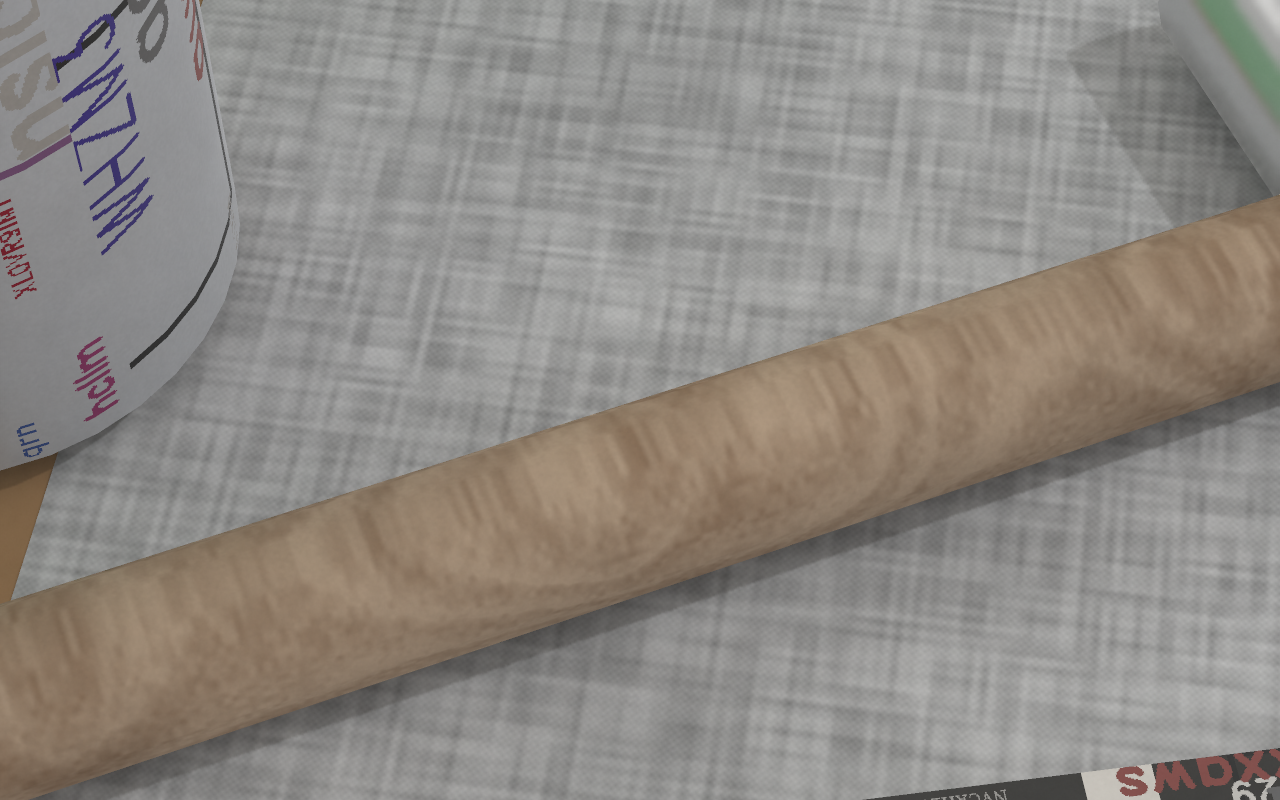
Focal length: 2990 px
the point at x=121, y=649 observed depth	37.2 centimeters
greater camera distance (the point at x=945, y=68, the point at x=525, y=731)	the point at x=945, y=68
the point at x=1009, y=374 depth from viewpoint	39.6 centimeters
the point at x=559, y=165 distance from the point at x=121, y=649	11.4 centimeters
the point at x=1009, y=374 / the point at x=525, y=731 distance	8.0 centimeters
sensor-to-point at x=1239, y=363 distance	40.5 centimeters
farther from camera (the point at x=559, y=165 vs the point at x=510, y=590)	the point at x=559, y=165
